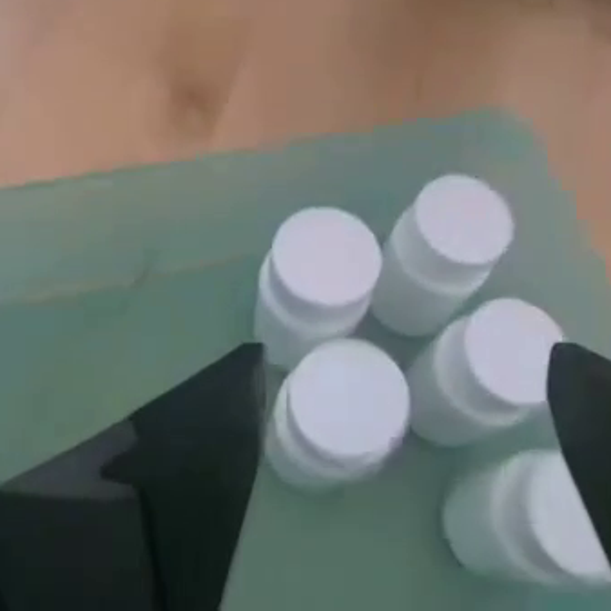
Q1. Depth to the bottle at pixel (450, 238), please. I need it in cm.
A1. 20.0 centimetres.

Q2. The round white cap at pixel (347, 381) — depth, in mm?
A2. 173 millimetres.

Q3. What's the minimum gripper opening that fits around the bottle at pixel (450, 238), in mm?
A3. 37 millimetres.

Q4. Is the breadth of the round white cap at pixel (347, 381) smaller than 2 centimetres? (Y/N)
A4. N.

